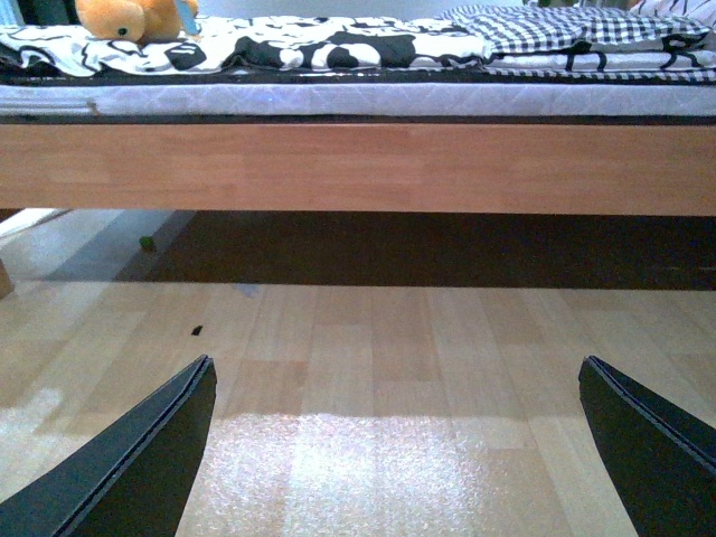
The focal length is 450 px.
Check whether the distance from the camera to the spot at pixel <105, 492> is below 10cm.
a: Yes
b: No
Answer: a
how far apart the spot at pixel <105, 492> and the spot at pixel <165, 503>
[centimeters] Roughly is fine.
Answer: 2cm
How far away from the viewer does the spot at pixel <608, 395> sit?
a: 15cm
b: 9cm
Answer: b
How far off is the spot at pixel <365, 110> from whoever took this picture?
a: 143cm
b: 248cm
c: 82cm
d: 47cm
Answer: c
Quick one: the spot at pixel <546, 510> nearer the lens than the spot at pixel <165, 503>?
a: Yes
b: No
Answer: b
